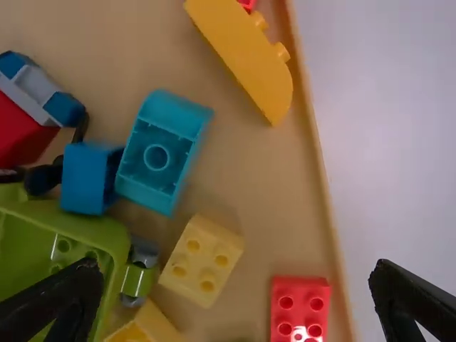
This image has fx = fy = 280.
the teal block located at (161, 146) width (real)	0.033 metres.
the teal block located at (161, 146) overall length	0.059 metres.
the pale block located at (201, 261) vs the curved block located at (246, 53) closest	The curved block.
